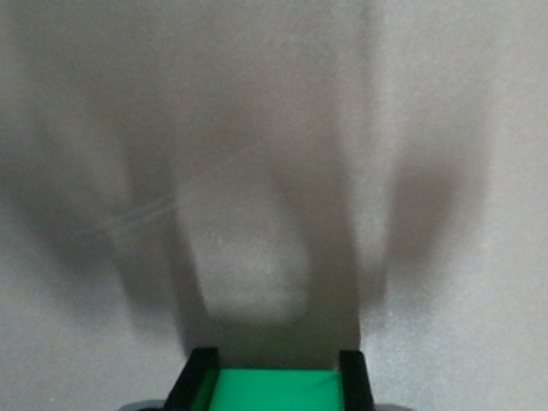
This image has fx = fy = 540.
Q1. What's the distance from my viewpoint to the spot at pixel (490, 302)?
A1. 149 mm

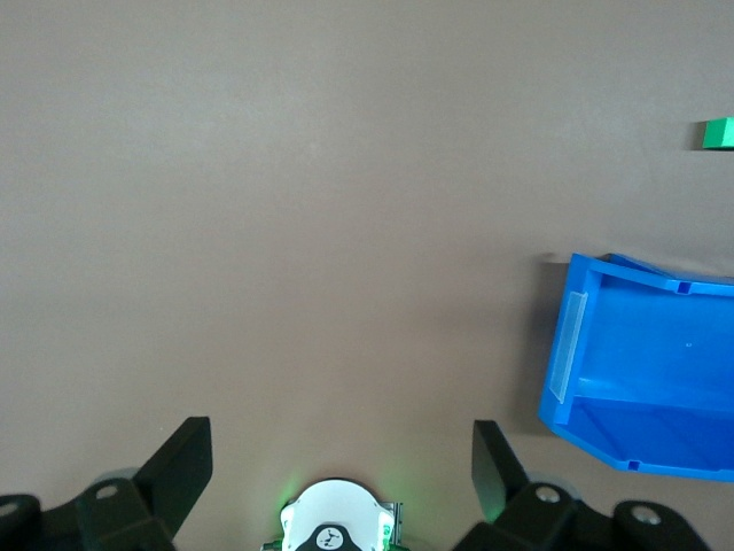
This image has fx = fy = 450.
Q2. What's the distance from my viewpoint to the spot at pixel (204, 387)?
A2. 684 mm

